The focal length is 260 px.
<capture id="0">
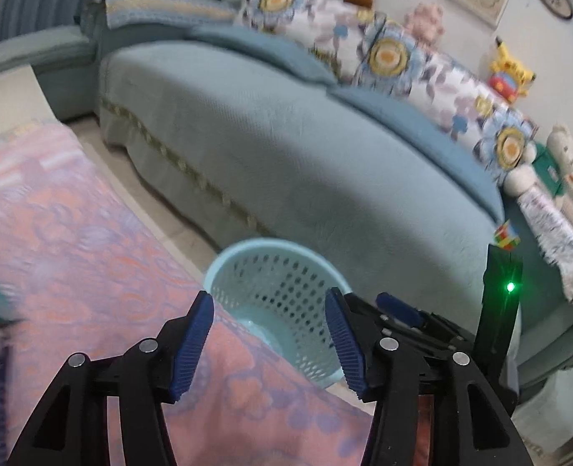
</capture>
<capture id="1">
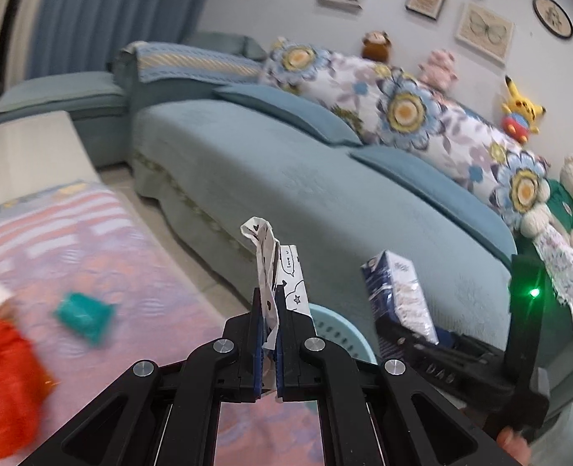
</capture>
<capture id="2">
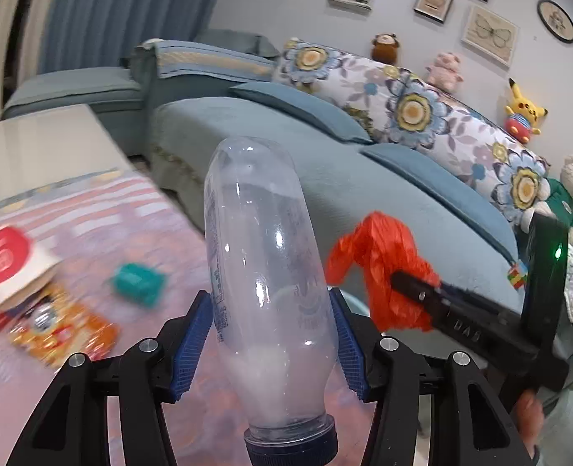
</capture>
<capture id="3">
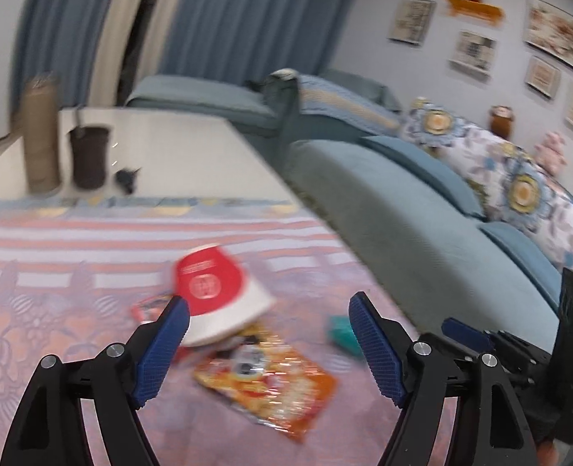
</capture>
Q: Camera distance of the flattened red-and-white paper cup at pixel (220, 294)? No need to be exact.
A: Roughly 8 inches from the viewpoint.
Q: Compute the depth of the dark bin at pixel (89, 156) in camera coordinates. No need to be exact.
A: It's 11 inches away.
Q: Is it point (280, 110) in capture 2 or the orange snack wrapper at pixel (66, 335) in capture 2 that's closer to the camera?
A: The orange snack wrapper at pixel (66, 335) in capture 2 is nearer.
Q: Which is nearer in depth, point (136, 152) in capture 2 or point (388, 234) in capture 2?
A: Point (388, 234) in capture 2, by the look of it.
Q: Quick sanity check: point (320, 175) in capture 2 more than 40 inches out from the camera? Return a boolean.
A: false
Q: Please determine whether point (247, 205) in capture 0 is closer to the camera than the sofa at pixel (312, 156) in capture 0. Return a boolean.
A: false
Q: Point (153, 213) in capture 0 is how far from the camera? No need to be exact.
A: That's 28 inches.
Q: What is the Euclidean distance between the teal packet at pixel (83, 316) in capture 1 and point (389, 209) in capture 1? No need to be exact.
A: Close to 23 inches.
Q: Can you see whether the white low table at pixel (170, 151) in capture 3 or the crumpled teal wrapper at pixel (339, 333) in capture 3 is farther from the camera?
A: The white low table, by depth.
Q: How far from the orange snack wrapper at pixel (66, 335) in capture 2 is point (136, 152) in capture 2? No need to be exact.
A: Around 48 inches, point to point.
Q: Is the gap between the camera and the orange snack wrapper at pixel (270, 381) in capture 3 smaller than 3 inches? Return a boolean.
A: false
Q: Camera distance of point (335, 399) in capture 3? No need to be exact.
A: Roughly 8 inches.
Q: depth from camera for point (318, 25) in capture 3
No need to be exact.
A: I'd say 69 inches.
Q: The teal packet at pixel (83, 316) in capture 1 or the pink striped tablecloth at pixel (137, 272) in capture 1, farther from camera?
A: The pink striped tablecloth, I'd say.
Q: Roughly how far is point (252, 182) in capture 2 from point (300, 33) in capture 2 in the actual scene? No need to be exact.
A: It comes to 69 inches.
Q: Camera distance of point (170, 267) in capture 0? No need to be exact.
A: Looks like 7 inches.
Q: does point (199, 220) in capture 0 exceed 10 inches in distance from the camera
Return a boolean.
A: true
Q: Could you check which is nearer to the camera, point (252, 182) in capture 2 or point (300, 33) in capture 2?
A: That would be point (252, 182) in capture 2.
